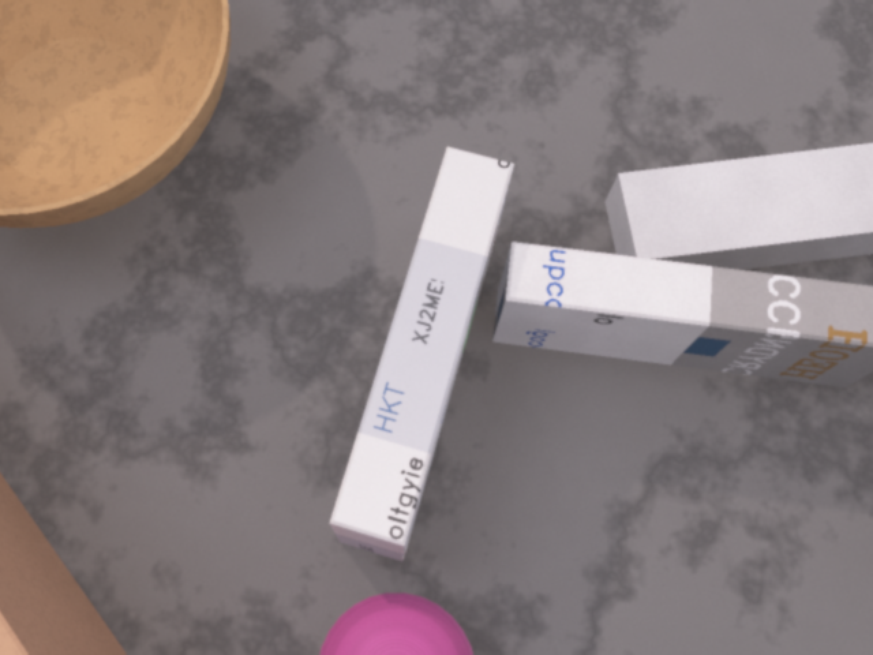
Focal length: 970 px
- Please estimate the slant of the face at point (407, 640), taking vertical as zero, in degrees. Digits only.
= 66
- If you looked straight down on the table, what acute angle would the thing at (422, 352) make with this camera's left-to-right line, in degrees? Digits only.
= 74
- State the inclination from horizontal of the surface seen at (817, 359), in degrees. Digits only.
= 90
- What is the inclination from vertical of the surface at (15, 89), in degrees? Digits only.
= 90
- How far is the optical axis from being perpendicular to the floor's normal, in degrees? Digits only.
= 72
